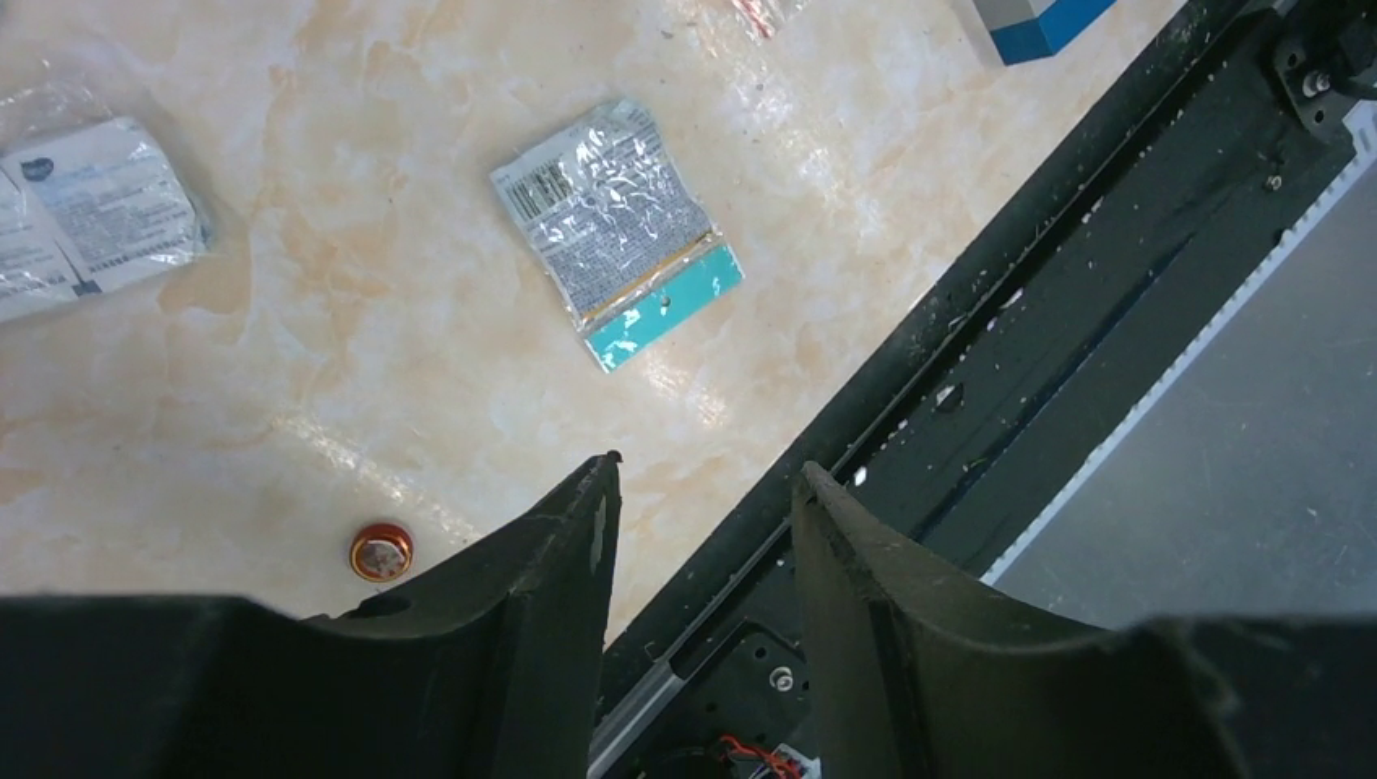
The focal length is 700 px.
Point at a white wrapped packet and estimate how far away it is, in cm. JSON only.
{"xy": [98, 211], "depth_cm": 24.1}
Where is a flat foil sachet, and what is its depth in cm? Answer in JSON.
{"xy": [616, 236], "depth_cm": 29.5}
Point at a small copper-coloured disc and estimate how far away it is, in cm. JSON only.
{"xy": [384, 554], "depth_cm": 30.8}
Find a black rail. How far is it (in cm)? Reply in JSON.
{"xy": [1009, 327], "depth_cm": 37.9}
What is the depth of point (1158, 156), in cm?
37.7
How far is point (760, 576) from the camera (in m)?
0.38
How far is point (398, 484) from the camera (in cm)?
30.8
